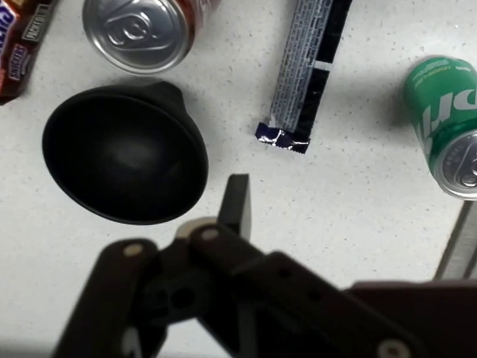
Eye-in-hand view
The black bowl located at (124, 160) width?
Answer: For the black bowl located at (124, 160), the width is 4.7 in.
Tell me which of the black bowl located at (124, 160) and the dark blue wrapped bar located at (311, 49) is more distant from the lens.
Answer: Looking at the black bowl located at (124, 160) and the dark blue wrapped bar located at (311, 49), the one further back is the black bowl.
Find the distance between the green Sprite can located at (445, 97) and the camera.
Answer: The estimated depth of the green Sprite can located at (445, 97) from the camera is 10.9 in.
